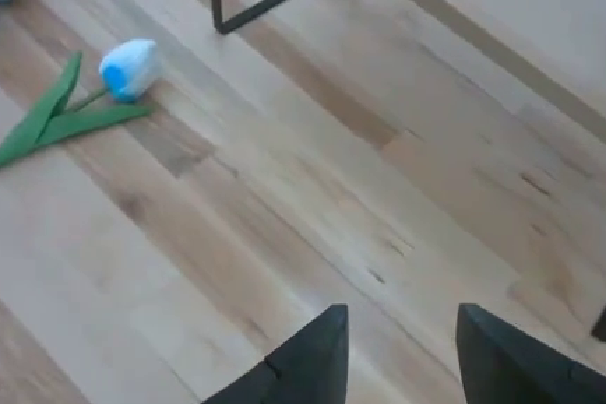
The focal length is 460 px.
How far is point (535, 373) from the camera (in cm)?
7.0
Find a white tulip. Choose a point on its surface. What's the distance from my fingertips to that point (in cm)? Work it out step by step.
Where the fingertips would meet: at (406, 320), depth ~ 10.9 cm
White tulip: at (130, 65), depth ~ 33.3 cm
Ahead = object depth - fingertip depth = 33.3 - 10.9 = 22.4 cm
Right of the fingertips ~ -18.2 cm
Down from the fingertips ~ -15.0 cm
Straight-line distance = sqrt(ahead**2 + right**2 + down**2) = sqrt(22.4**2 + (-18.2)**2 + (-15.0)**2) = 32.5 cm
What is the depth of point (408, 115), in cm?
39.8
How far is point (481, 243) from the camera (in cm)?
35.7
